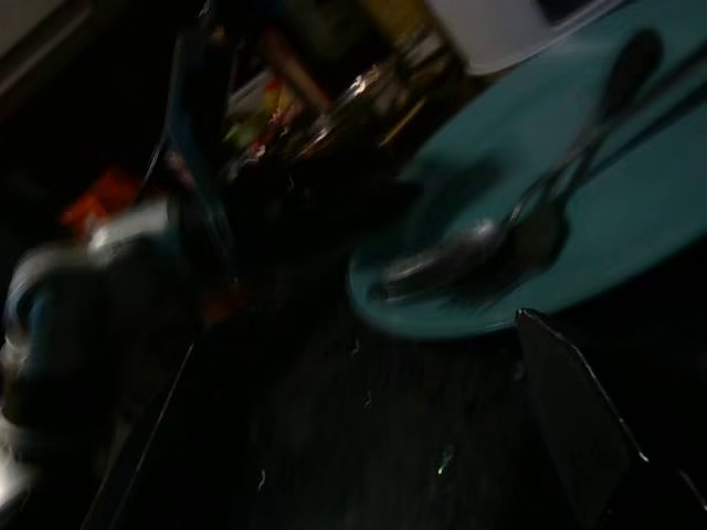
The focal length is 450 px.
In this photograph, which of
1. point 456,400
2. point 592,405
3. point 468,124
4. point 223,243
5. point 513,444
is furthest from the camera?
point 468,124

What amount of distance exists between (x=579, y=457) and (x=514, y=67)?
0.304 m

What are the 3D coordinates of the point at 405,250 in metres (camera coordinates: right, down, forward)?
(0.030, -0.004, 0.252)

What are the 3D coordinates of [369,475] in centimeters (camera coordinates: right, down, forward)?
(0.6, 8.3, 16.7)

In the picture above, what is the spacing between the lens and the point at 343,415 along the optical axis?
0.663 ft

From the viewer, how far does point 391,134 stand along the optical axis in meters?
0.445

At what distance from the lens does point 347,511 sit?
0.163m

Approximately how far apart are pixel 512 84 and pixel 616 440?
0.275 metres

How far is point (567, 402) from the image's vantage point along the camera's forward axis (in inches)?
3.12

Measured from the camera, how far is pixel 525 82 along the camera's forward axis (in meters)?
0.285

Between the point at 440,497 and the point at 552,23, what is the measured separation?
30.0 centimetres

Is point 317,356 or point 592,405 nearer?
point 592,405

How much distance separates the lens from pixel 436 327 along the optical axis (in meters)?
0.169

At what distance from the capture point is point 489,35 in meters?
0.332

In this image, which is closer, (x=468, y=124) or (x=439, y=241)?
(x=439, y=241)

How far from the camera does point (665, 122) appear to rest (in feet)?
0.556

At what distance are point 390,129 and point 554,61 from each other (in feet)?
0.634

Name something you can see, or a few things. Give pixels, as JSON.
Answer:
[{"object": "spoon bowls", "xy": [486, 237]}]
